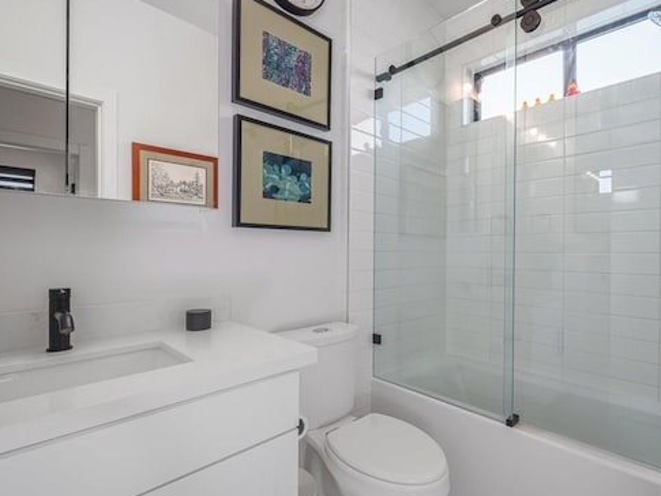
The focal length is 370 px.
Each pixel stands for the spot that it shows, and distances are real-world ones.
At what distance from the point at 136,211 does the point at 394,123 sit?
4.55ft

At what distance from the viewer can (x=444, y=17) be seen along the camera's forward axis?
239 centimetres

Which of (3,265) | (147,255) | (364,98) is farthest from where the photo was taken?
(364,98)

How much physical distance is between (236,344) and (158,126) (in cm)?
71

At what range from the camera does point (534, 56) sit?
1.76m

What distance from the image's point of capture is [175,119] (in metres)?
1.23

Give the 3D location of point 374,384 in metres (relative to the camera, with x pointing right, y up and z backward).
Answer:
(0.24, -0.71, -1.88)

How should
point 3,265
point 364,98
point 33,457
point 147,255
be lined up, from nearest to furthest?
1. point 33,457
2. point 3,265
3. point 147,255
4. point 364,98

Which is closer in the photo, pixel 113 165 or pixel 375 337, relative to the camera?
pixel 113 165

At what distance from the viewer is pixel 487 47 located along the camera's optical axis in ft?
6.13

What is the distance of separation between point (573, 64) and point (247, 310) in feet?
6.46

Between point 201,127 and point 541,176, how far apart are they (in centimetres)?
167

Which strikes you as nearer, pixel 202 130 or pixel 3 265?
pixel 3 265

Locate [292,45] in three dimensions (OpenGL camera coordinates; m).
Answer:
(-0.15, 0.87, -1.62)

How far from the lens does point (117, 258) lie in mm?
1182

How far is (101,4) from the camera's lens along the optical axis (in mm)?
1105

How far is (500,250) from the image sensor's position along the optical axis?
195 cm

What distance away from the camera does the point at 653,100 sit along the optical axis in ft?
4.98

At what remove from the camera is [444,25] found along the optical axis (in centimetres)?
195

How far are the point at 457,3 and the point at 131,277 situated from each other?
2.40 metres

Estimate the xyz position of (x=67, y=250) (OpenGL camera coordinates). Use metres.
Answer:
(-0.71, -0.01, -1.11)

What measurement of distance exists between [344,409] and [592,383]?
1.24 meters
